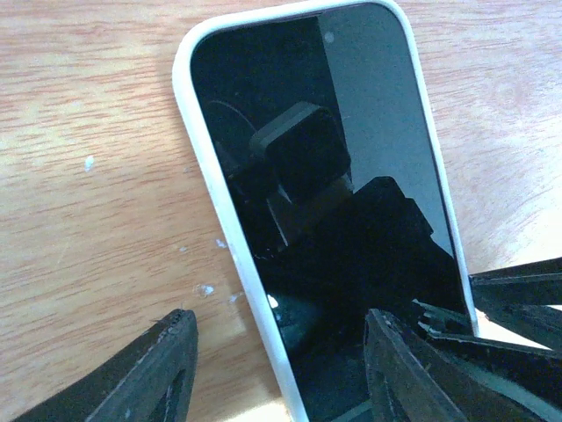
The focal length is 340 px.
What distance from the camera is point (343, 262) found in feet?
0.338

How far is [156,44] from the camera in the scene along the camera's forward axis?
0.091 metres

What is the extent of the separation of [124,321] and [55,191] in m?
0.038

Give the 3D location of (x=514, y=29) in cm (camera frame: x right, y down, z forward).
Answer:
(9.8, -7.4, 14.1)

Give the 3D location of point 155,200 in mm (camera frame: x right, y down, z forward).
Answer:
(-33, -2, 93)

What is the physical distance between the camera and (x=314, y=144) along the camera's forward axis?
9.7cm

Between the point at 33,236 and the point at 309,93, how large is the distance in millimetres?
80

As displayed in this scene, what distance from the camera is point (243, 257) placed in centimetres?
9.2

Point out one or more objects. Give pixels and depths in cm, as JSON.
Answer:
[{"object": "phone", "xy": [351, 176], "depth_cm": 10.3}]

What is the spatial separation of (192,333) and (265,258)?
2.8cm

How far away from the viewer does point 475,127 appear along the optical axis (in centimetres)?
13.6

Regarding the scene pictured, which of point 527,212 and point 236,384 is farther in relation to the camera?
point 527,212

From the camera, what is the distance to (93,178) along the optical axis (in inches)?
3.45

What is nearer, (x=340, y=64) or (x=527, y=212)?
(x=340, y=64)

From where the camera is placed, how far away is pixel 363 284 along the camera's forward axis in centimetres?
10.6

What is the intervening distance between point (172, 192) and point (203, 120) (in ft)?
0.074

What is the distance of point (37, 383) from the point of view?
0.280 feet

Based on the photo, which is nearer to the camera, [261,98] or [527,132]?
[261,98]
